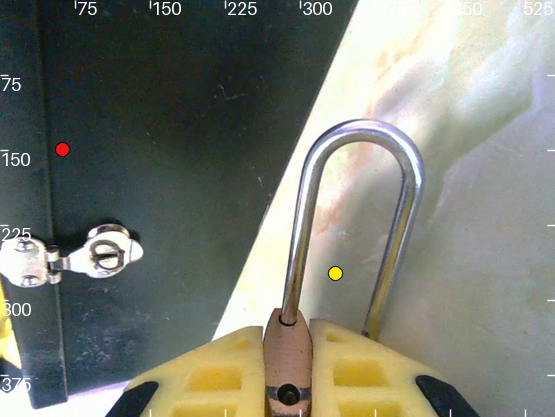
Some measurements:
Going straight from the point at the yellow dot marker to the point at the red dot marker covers 7.9 cm.
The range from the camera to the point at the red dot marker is 8.1 cm.
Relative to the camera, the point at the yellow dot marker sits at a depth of 9.9 cm.
